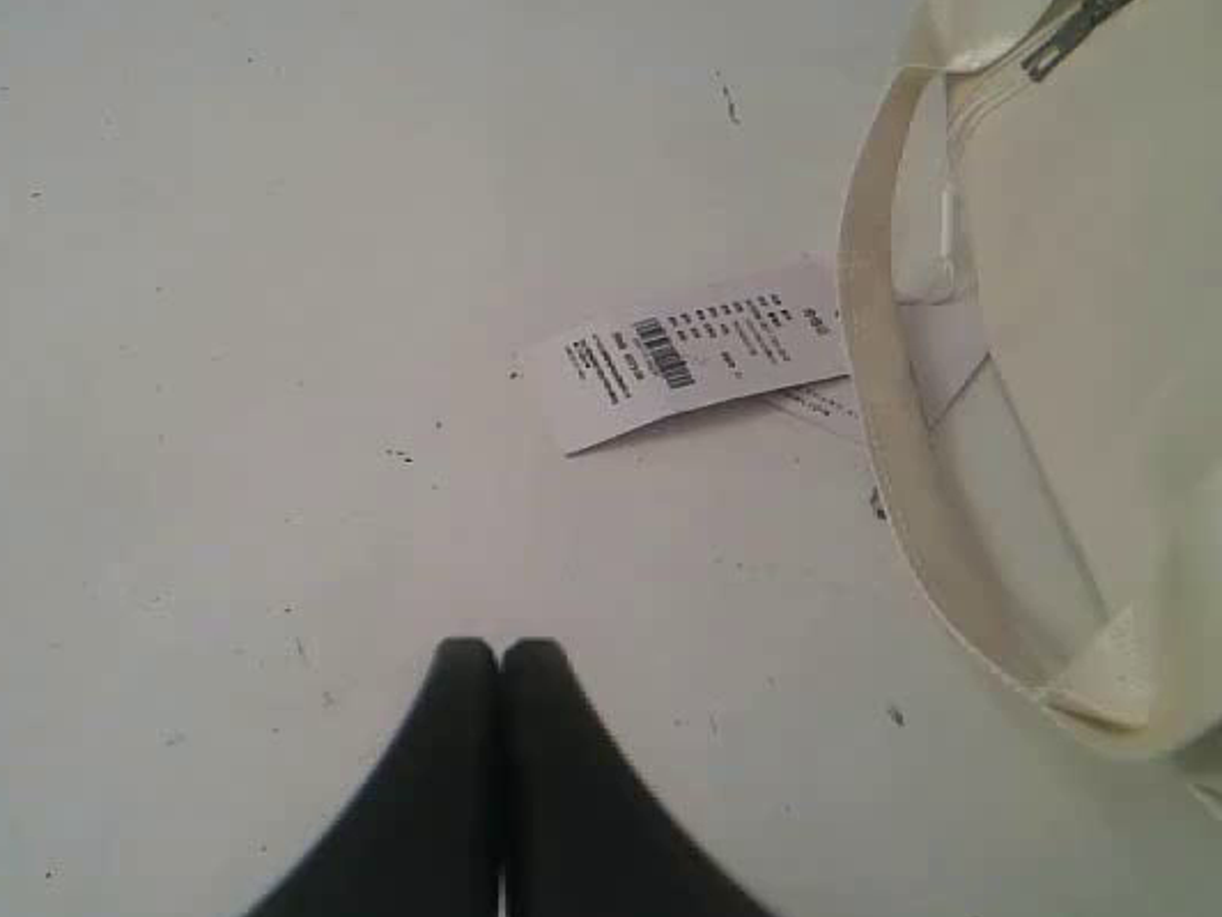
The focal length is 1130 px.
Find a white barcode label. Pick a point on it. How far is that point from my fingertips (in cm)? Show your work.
Where the fingertips would meet: pixel (499, 721), depth ≈ 12.0 cm
White barcode label: pixel (754, 334), depth ≈ 35.8 cm
Forward = object depth − fingertip depth = 35.8 − 12.0 = 23.8 cm
Right of the fingertips ≈ 8.4 cm
Down from the fingertips ≈ -5.9 cm
Straight-line distance = √(forward² + right² + down²) = √(23.8² + 8.4² + (-5.9)²) = 25.9 cm
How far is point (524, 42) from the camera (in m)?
0.517
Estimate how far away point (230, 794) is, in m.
0.252
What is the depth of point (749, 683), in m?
0.264
